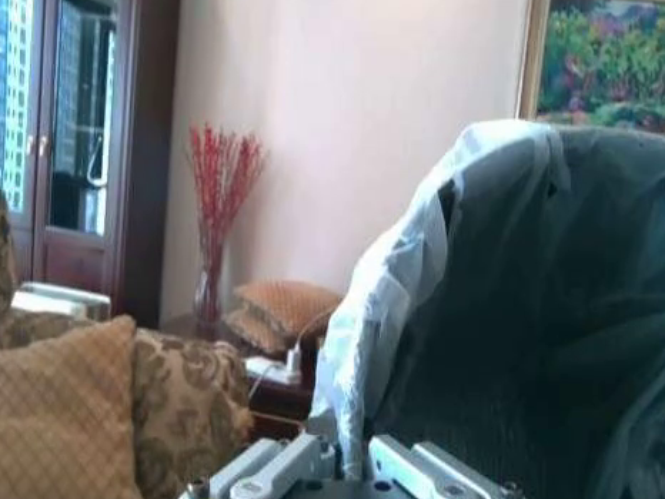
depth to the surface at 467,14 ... 235.3 cm
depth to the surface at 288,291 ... 206.9 cm
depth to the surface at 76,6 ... 220.7 cm
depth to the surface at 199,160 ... 229.9 cm
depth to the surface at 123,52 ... 213.8 cm
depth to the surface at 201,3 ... 253.4 cm
